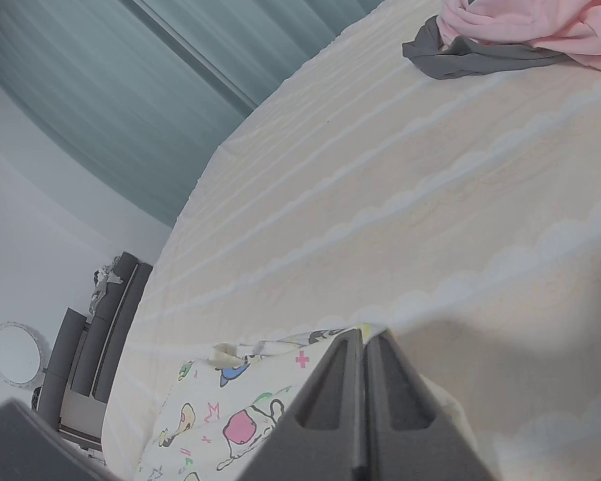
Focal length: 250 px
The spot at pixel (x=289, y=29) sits 101.7 cm from the camera.
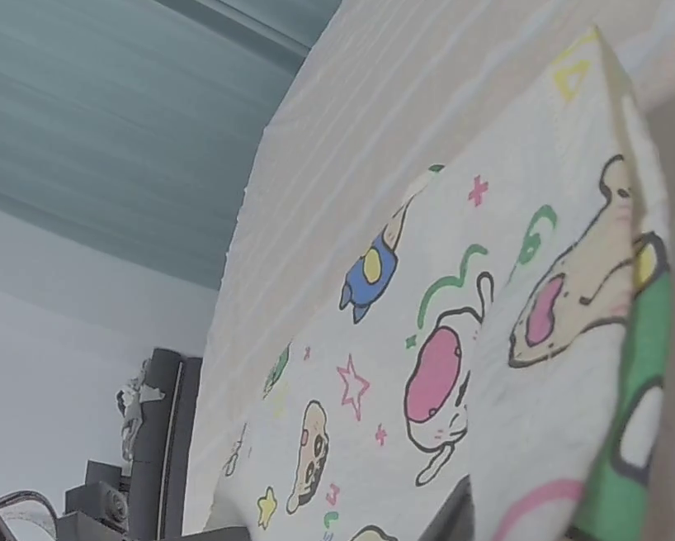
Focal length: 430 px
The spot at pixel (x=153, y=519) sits 196.7 cm from the camera.
